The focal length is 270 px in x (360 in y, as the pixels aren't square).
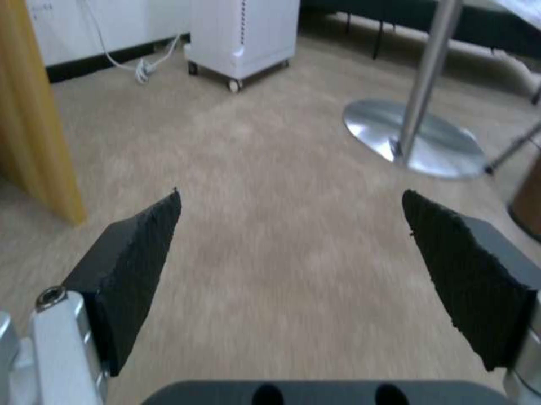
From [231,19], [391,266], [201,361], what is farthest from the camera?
[231,19]

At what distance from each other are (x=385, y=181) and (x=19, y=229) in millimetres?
883

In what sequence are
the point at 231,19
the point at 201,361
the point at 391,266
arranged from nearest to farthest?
the point at 201,361 < the point at 391,266 < the point at 231,19

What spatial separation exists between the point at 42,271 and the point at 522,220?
1101 mm

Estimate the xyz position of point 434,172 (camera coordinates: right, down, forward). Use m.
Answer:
(0.493, -0.064, 0.824)

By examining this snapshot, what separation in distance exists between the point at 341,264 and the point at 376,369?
0.569 feet

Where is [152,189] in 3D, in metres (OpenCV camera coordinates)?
(-0.296, -0.022, 0.691)

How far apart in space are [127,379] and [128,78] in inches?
41.77

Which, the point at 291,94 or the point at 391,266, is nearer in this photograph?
the point at 391,266

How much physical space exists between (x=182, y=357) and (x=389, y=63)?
1739 millimetres

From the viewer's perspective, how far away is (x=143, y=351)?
42.2cm

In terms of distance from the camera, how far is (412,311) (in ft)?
1.638

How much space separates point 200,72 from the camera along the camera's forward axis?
4.255 ft

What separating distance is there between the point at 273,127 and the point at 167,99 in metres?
0.428

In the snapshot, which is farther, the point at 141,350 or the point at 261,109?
the point at 261,109

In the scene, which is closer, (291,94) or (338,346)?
(338,346)

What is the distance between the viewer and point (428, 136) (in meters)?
1.006

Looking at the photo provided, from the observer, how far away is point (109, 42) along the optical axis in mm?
1240

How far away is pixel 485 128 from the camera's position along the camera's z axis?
1.159 meters

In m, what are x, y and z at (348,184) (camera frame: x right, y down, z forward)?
(0.216, -0.033, 0.765)

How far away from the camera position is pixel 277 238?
0.606 meters

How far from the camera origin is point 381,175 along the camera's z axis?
81.0cm

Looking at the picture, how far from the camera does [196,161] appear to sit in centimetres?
78.5
